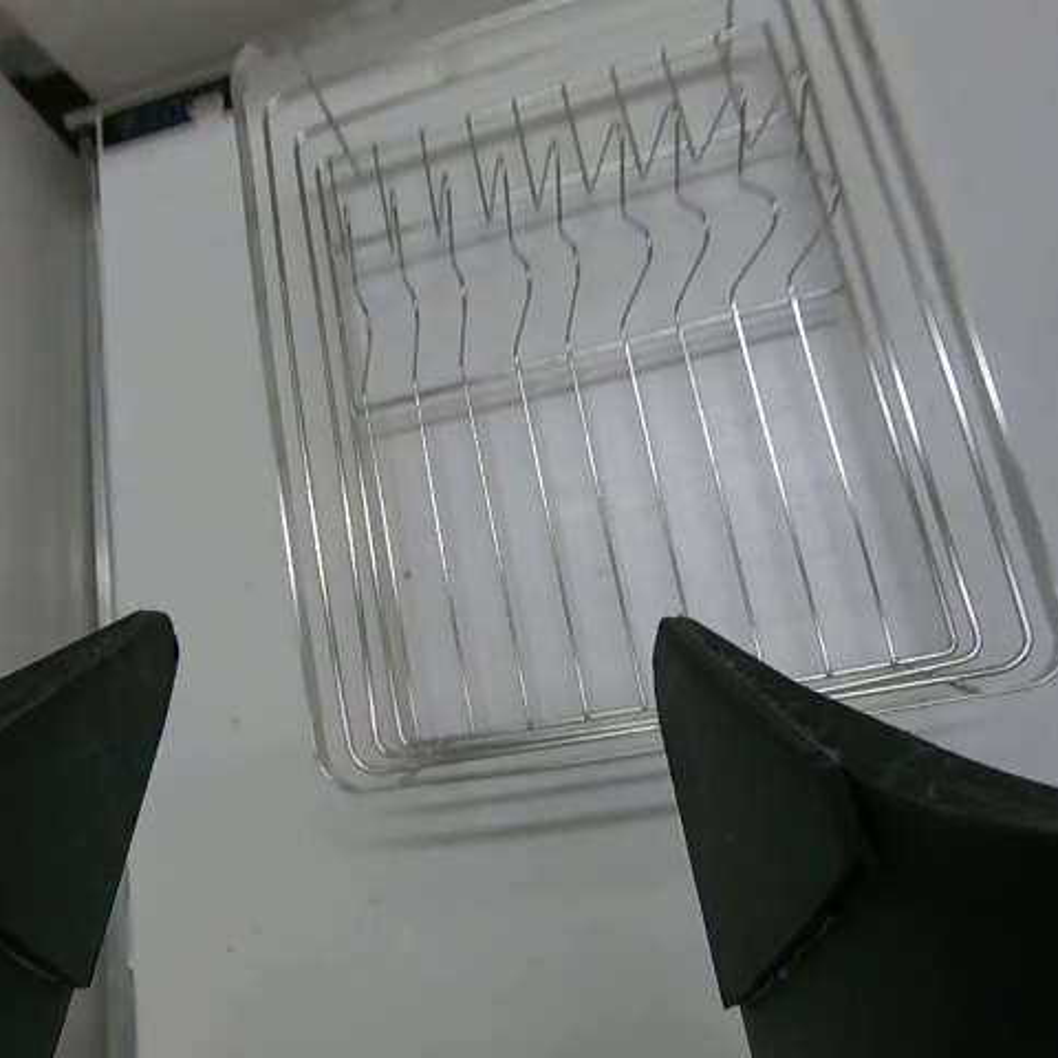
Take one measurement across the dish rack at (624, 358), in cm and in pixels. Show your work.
Real span ~ 39.5 cm
Opposite edges: (271, 421), (964, 317)
Span in the image = sqrt((964 - 271)**2 + (421 - 317)**2) = 701 px
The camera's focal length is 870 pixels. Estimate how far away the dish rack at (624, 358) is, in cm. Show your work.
Distance = focal length * real span / span in the image = 870 * 39.5 / 701 = 49.0 cm
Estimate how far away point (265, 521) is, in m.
0.54
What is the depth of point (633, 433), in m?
0.49
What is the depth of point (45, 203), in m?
0.62
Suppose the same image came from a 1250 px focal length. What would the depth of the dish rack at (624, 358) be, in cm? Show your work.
Distance = focal length * real span / span in the image = 1250 * 39.5 / 701 = 70.4 cm
